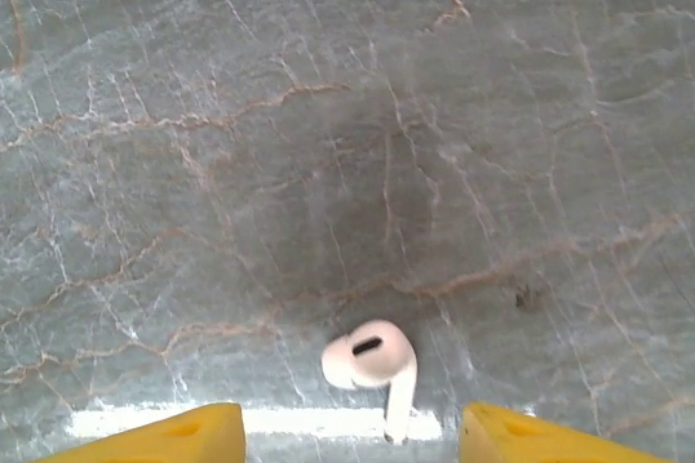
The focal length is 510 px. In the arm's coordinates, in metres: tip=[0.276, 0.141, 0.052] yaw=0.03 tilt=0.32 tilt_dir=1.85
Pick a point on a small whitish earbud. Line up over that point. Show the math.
Small whitish earbud: pixel (375, 356)
Going straight down, the gripper lands at: (360, 367)
Offset right in the picture ≈ 0.003 m
Offset up in the picture ≈ 0.003 m
Picture right, in the arm's axes = (cos(yaw), sin(yaw)) = (cos(0.03), sin(0.03)) = (1.000, 0.030)
Picture up, in the arm's axes = (-sin(yaw), cos(yaw)) = (-0.030, 1.000)
Move = offset right * picture right + offset up * picture up = 0.003 * (1.000, 0.030) + 0.003 * (-0.030, 1.000) = (0.003, 0.003) m
New position = tip + move = (0.276, 0.141) + (0.003, 0.003) = (0.279, 0.144) m
Distance to move = sqrt(0.003^2 + 0.003^2) = 0.004 m
Lined up before the move (within 0.02 m)? 0.004 < 0.02, so yes
